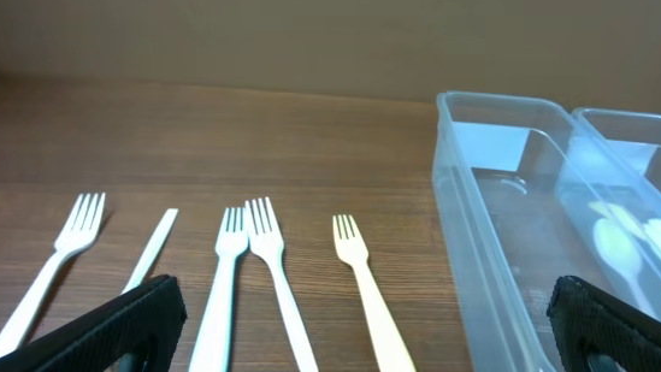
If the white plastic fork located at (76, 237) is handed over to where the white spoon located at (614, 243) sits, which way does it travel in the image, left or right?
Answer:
right
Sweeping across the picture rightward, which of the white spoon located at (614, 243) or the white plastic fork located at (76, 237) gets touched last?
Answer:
the white spoon
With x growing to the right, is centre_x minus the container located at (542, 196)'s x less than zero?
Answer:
yes
